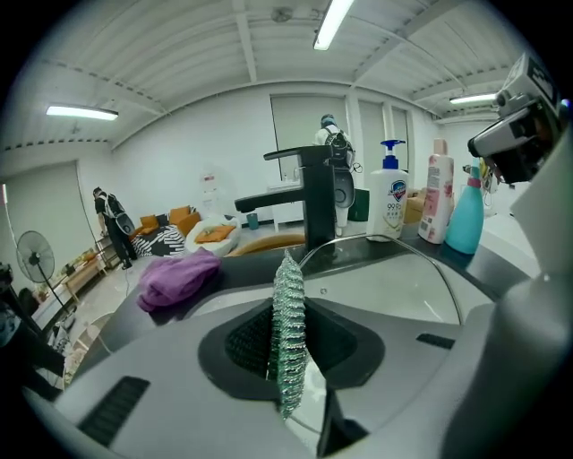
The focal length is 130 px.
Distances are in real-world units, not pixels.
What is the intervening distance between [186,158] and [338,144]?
2.641 m

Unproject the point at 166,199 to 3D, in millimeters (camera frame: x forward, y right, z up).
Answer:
(2245, -2530, 683)

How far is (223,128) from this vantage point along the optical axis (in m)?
1.974

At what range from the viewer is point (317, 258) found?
23.3cm

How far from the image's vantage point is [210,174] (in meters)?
2.070

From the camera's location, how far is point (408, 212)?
2.037m

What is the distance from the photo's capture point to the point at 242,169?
230.4 cm

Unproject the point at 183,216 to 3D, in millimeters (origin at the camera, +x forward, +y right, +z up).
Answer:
(2301, -2085, 309)

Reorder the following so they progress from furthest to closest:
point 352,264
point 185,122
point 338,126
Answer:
point 338,126 → point 185,122 → point 352,264

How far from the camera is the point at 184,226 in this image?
2082 millimetres

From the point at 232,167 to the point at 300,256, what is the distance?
2591mm

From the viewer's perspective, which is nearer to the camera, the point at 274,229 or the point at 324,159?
the point at 324,159

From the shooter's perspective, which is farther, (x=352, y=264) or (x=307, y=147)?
(x=352, y=264)

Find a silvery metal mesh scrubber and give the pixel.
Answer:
(289, 323)

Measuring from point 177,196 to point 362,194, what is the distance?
355.9 cm

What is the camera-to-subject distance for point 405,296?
0.468ft

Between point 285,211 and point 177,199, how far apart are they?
2.236 metres

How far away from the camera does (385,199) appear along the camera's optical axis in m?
0.219
